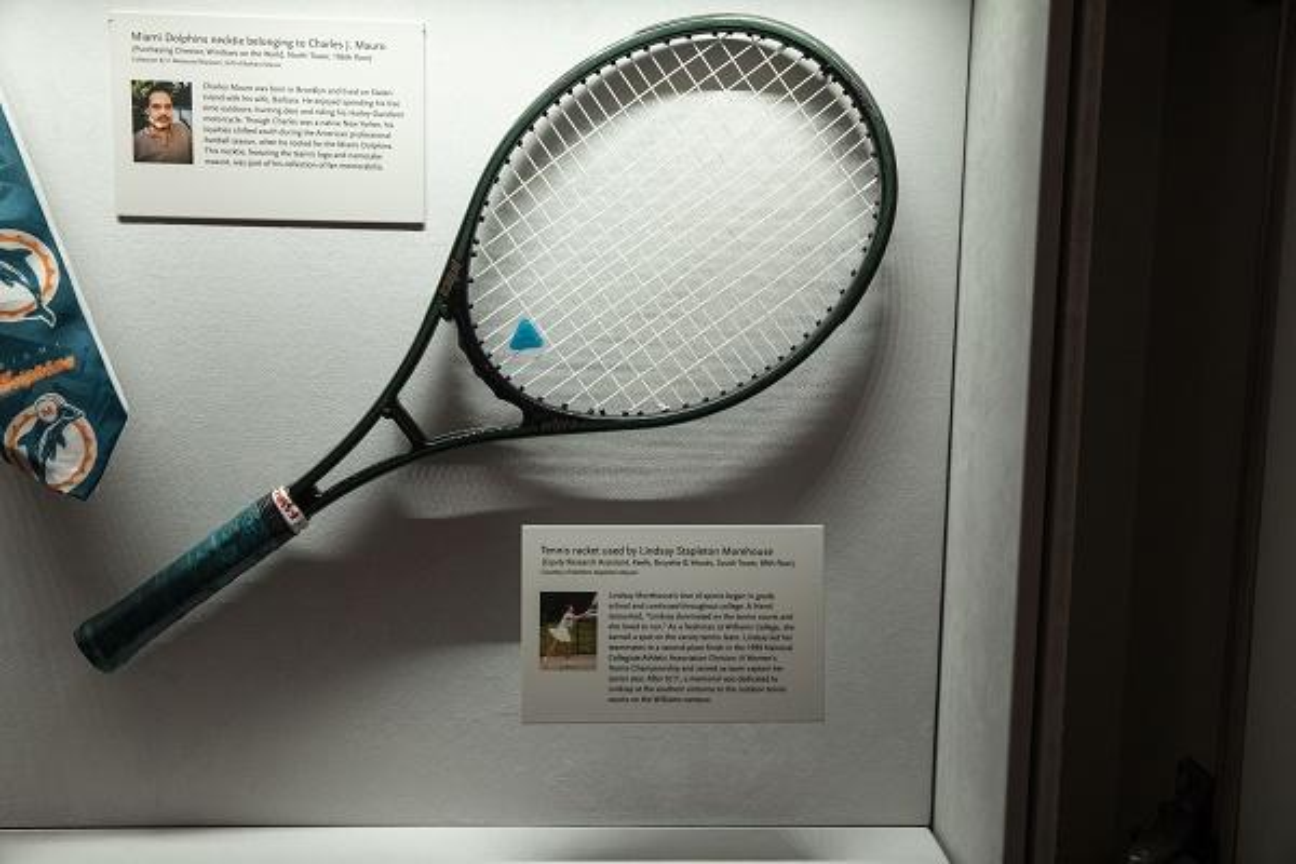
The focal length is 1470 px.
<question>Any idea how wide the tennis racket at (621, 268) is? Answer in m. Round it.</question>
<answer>0.25 m.</answer>
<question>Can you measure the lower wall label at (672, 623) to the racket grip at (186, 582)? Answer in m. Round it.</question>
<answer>0.35 m.</answer>
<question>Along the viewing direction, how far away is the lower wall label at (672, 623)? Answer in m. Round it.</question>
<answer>1.10 m.</answer>
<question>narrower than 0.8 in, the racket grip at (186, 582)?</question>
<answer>No.</answer>
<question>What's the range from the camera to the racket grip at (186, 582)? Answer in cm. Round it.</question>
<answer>103 cm.</answer>
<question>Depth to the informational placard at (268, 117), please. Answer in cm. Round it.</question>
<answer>105 cm.</answer>
